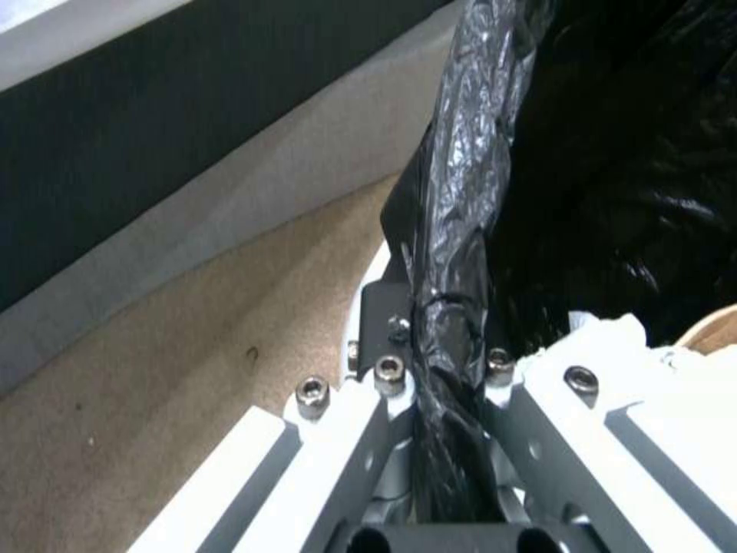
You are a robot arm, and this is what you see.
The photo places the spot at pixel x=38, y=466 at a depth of 41 cm.
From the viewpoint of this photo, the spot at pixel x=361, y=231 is 57 cm away.
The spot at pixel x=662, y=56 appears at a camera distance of 18 cm.
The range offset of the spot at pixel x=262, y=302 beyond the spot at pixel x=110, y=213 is 20 cm.
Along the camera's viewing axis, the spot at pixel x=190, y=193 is 45 cm out.
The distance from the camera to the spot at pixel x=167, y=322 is 49 cm.
